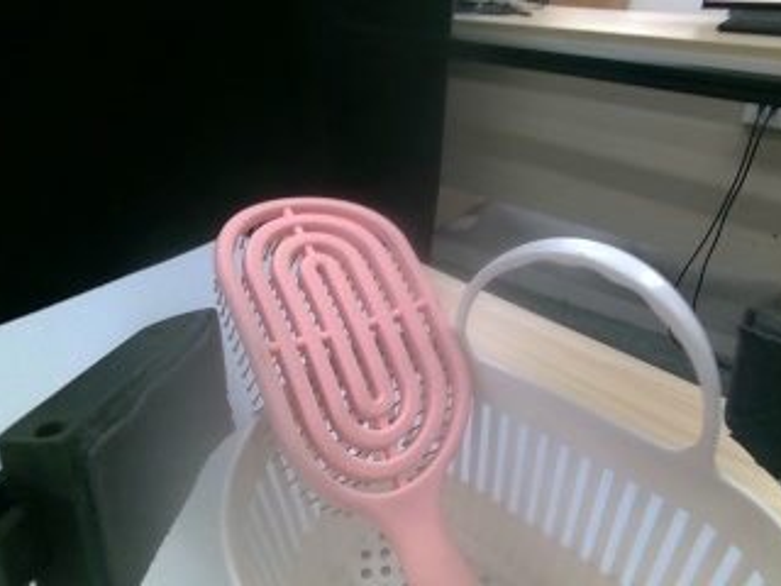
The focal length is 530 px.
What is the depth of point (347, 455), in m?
0.163
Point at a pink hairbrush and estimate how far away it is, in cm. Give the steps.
Position in the image: (352, 347)
Edges: (273, 429), (465, 356)
Span in the image = √((465 − 273)² + (429 − 356)²) = 205 px
Real span ≈ 7.0 cm
Distance from the camera = focal length × real span / span in the image = 530 × 7.0 / 205 = 18.1 cm
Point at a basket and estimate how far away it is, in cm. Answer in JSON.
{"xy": [582, 506], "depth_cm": 18.9}
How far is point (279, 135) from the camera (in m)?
1.199
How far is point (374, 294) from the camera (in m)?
0.185
